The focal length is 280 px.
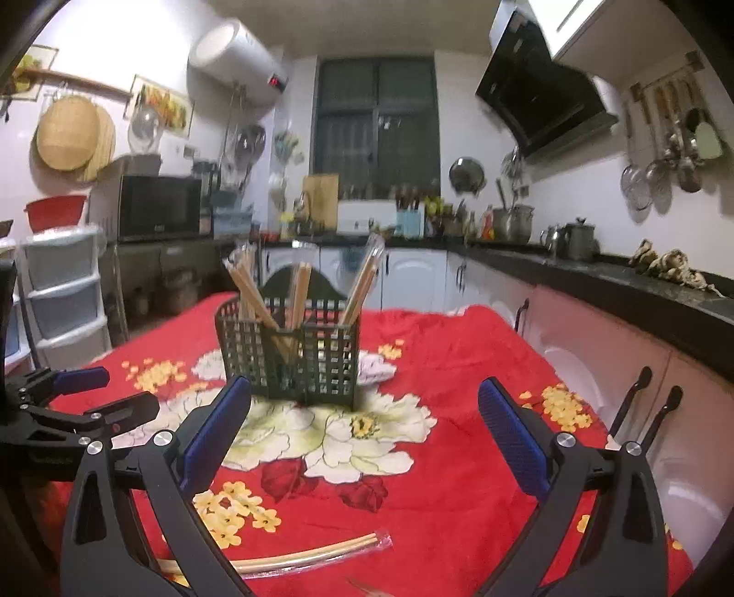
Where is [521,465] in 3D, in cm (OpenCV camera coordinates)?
(5.0, 5.2, 6.8)

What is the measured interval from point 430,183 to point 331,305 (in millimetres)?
2181

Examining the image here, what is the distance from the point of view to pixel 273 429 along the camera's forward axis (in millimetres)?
265

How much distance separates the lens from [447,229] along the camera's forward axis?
2.064 metres

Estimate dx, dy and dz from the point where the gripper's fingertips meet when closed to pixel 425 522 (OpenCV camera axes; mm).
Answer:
(45, 129, 31)

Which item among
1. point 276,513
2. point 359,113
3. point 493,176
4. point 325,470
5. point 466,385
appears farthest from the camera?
point 359,113

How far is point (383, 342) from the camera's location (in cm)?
50.6

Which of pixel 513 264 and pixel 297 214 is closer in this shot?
pixel 513 264

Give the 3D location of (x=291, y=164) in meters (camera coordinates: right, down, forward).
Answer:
(-0.655, -1.218, 2.239)

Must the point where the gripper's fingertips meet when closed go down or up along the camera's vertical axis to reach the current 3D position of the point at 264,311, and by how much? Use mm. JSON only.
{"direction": "up", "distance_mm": 26}

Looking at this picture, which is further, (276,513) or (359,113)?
(359,113)

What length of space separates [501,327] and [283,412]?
1.537ft

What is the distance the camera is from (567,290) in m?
0.373

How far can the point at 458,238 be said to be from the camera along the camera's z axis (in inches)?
75.27

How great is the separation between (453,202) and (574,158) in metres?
1.219

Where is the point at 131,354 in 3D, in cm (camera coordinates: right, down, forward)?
(-43.9, 10.0, 38.8)

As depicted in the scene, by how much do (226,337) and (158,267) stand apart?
144.7 cm

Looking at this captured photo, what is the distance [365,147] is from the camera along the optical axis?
228.8 centimetres

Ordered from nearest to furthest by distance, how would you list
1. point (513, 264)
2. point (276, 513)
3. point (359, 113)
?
point (276, 513) → point (513, 264) → point (359, 113)

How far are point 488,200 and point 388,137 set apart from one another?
1.036 m

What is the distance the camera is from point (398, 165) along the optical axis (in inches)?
88.22

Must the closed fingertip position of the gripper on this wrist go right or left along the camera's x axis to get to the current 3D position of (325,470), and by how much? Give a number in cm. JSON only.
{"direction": "left", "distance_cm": 3.6}

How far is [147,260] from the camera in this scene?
1.221 m

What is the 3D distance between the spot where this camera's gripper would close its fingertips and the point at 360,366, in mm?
293

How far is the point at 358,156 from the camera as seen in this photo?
2.319 m

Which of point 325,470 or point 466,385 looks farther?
point 466,385

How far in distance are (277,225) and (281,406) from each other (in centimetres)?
218.5
